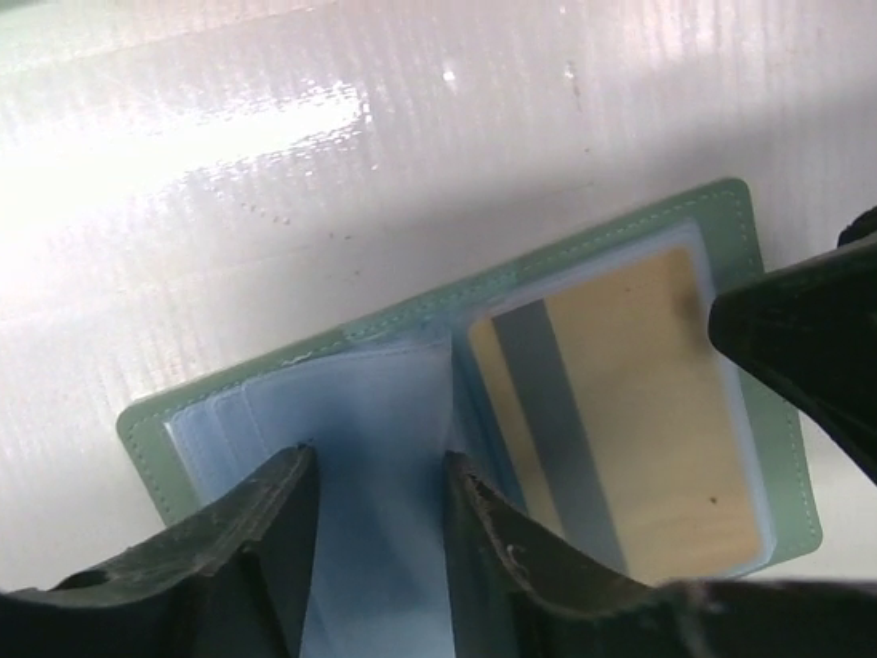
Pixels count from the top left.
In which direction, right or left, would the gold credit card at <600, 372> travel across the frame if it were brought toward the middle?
left
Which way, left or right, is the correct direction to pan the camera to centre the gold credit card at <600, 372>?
right
